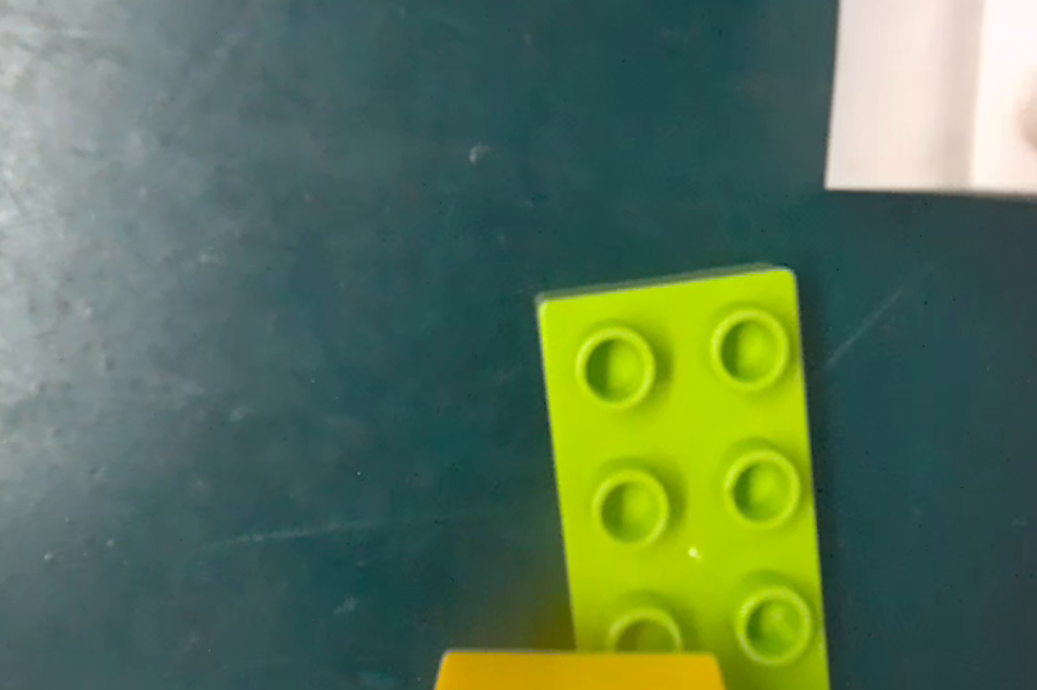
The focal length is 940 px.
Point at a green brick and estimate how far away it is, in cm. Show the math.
Position in the image: (677, 358)
Edges: (565, 550), (815, 525)
Size in the image = sqrt((815 - 565)**2 + (550 - 525)**2) = 251 px
Physical size ~ 3.2 cm
Distance from the camera = focal length * physical size / size in the image = 940 * 3.2 / 251 = 12.0 cm
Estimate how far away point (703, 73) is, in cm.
12.6
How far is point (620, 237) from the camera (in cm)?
12.7
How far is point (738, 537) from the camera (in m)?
0.116
